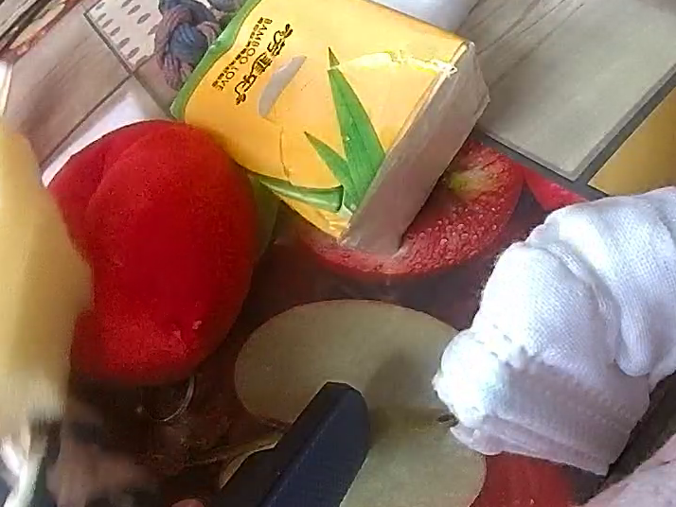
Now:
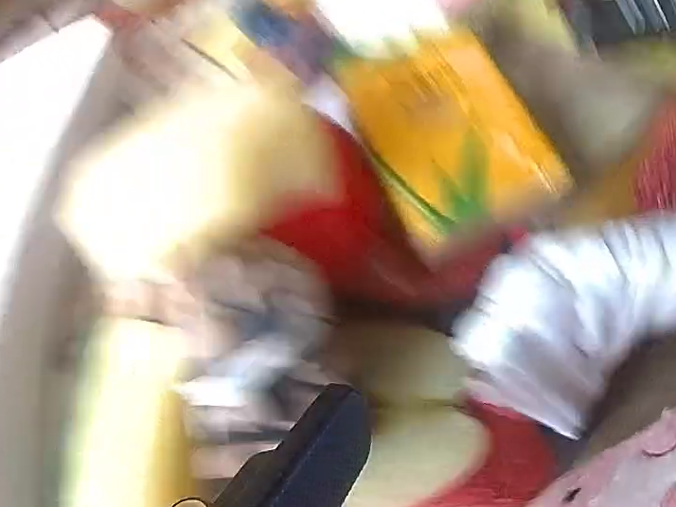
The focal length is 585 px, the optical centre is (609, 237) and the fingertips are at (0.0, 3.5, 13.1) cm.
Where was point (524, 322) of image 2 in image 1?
[534, 332]
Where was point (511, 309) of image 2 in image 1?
[516, 316]
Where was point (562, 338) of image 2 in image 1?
[590, 351]
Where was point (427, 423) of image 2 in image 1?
[410, 451]
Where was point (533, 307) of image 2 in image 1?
[548, 313]
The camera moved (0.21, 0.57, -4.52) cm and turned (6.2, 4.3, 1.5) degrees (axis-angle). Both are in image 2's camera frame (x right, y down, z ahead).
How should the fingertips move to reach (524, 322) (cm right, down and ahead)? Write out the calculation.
In image 1: (534, 332)
Lens distortion: small
Without the rotation = (534, 332) rotated by (-6.2, -4.3, -1.5) degrees = (490, 403)
Shift in y = 403 - 322 = 81 px
Pixels from centre = 403 - 237 = 166 px
Depth = (focal length * move down - pixels from centre * move ahead) / shift = (585 * 0.57 - 166 * (-4.52)) / 81 = (333.45 - (-750.32)) / 81 = 1083.77 / 81 = 13.4 cm
Right of the camera = (x - centre x) * depth / focal length = (524 - 609) * 13.4 / 585 = -1.9 cm
Down from the camera = (y - centre y) * depth / focal length = (322 - 237) * 13.4 / 585 = 1.9 cm
Offset = (right, down, depth) - fingertips = (-1.9, 1.9, 13.4) - (0.0, 3.5, 13.1) = (-1.9, -1.6, 0.3) cm
Between the fingers? maybe
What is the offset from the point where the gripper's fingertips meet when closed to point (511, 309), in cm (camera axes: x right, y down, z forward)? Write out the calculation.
In image 1: (516, 316)
Lens distortion: small
Without the rotation = (516, 316) rotated by (-6.2, -4.3, -1.5) degrees = (471, 387)
Shift in y = 387 - 309 = 78 px
Pixels from centre = 387 - 237 = 150 px
Depth = (focal length * move down - pixels from centre * move ahead) / shift = (585 * 0.57 - 150 * (-4.52)) / 78 = (333.45 - (-678)) / 78 = 1011.45 / 78 = 13.0 cm
Right of the camera = (x - centre x) * depth / focal length = (511 - 609) * 13.0 / 585 = -2.2 cm
Down from the camera = (y - centre y) * depth / focal length = (309 - 237) * 13.0 / 585 = 1.6 cm
Offset = (right, down, depth) - fingertips = (-2.2, 1.6, 13.0) - (0.0, 3.5, 13.1) = (-2.2, -1.9, -0.1) cm
Between the fingers? no
